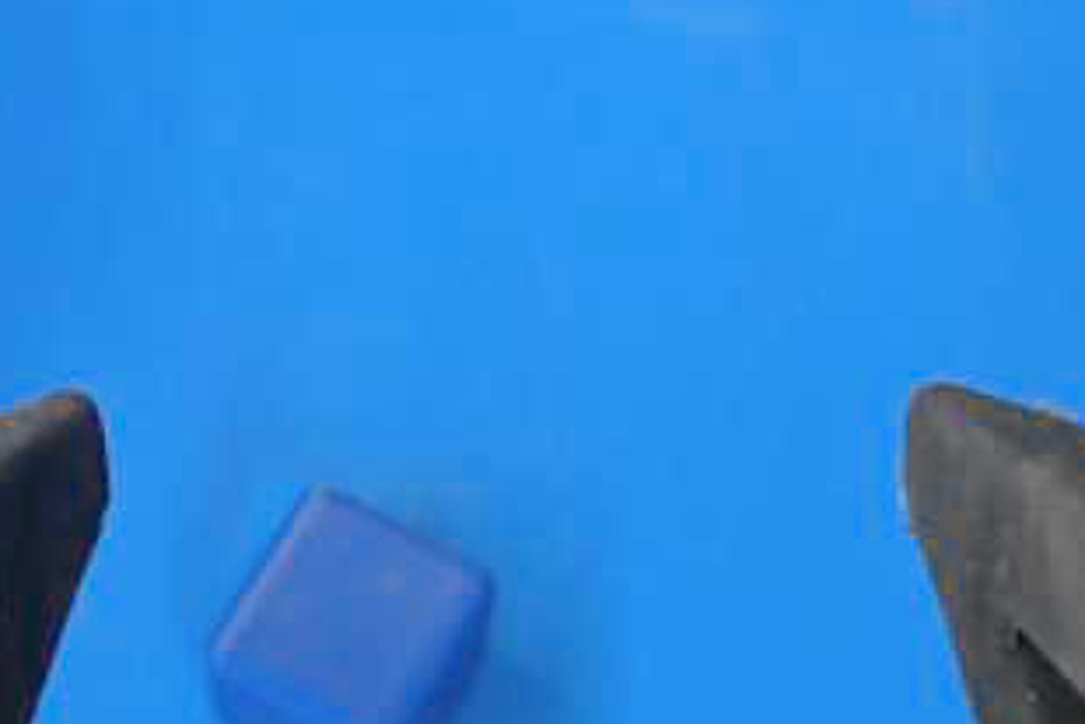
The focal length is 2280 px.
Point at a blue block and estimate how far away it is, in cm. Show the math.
Pixel: (351, 645)
Opposite edges: (249, 591), (453, 701)
Span in the image = sqrt((453 - 249)**2 + (701 - 591)**2) = 232 px
Actual span ~ 4.1 cm
Depth = focal length * actual span / span in the image = 2280 * 4.1 / 232 = 40.3 cm
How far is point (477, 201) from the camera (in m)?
0.484
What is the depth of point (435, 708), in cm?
40.9
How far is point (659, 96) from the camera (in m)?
0.499
